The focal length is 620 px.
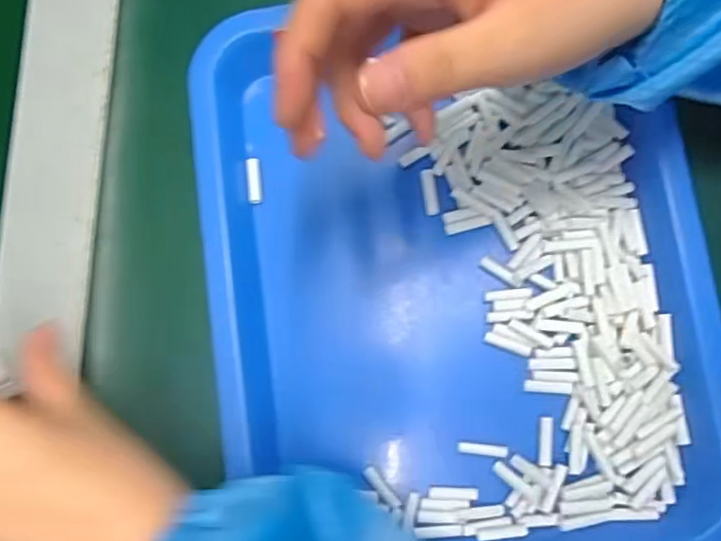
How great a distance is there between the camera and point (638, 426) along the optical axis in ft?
0.918

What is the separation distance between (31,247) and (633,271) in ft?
0.960

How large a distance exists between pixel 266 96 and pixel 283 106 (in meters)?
0.130

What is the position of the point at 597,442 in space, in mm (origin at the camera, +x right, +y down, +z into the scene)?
(108, 79, 280)

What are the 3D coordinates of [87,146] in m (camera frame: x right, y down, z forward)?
(-0.143, -0.064, 0.329)

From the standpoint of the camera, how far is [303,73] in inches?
8.06

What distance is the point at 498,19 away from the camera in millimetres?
197

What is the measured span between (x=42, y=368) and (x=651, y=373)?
261 millimetres

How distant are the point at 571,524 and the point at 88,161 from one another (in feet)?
0.975

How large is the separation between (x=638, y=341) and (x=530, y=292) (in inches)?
2.11

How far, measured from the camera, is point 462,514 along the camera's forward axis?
10.94 inches

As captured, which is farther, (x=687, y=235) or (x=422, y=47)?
(x=687, y=235)

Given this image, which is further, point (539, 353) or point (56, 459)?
point (539, 353)

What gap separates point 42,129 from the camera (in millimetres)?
317

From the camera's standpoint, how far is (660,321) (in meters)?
0.290

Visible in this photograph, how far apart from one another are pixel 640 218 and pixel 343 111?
0.158m

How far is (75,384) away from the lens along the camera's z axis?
0.235 meters

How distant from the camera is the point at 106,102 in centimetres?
33.8

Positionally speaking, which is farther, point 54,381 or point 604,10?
point 54,381

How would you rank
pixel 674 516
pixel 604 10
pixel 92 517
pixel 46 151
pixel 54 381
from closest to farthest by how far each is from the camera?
pixel 92 517
pixel 604 10
pixel 54 381
pixel 674 516
pixel 46 151

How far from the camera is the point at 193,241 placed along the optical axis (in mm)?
341

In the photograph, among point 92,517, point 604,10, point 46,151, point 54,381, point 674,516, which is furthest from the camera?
point 46,151

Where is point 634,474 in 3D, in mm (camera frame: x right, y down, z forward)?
(124, 94, 279)
